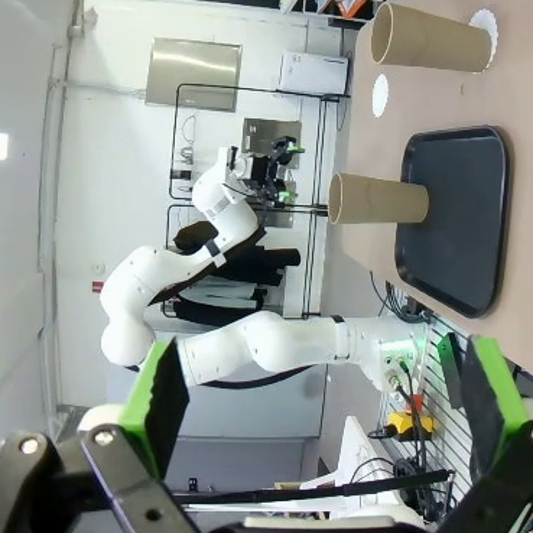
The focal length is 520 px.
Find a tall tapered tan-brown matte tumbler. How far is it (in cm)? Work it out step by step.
Pixel: (360, 201)
Opposite edges: (330, 198), (428, 198)
Size in the image = 428 − 330 = 98 px
True size ≈ 16.7 cm
Distance = focal length × true size ÷ size in the image = 520 × 16.7 ÷ 98 = 88.6 cm
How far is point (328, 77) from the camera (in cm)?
463.4
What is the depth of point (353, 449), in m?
1.360
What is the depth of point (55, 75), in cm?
423.7
